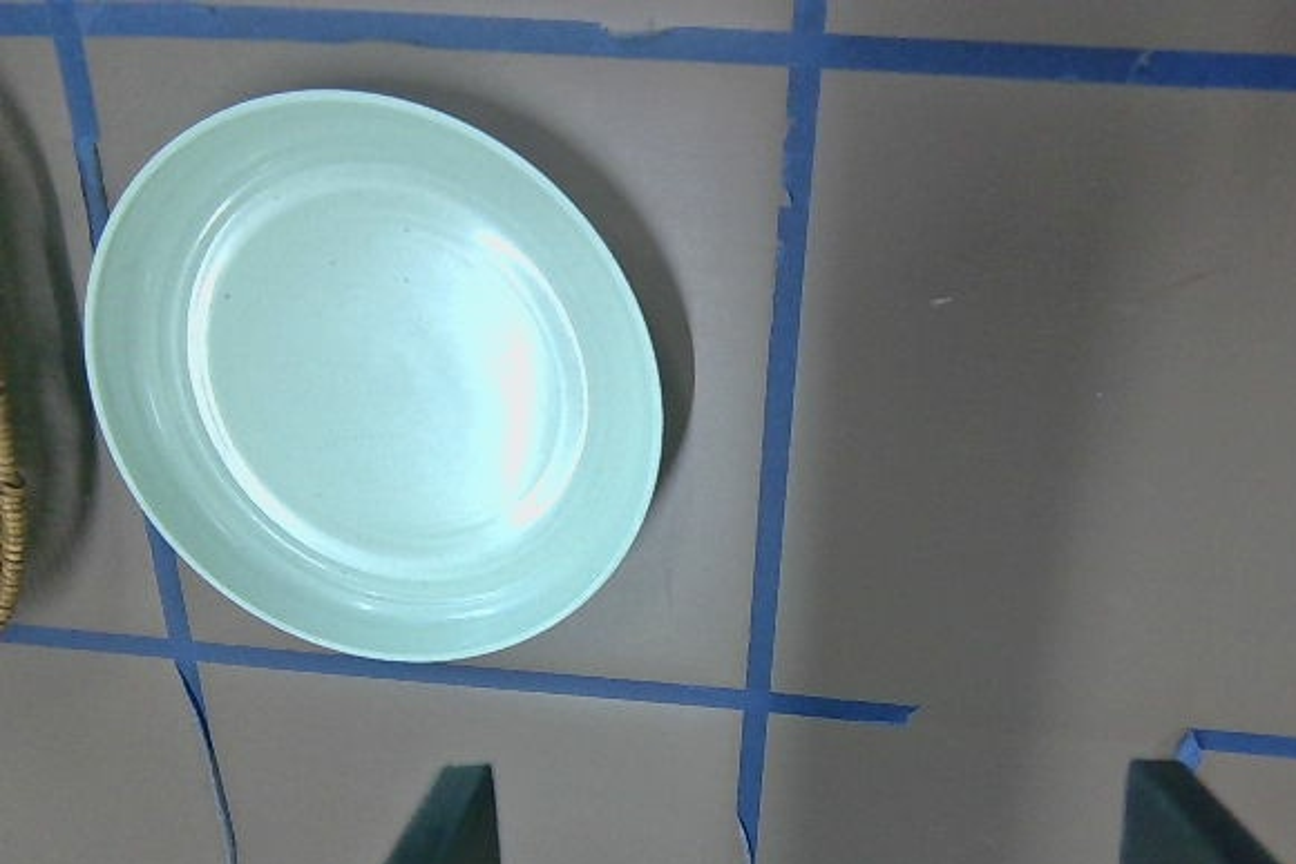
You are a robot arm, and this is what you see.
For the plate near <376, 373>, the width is 19.7 cm.
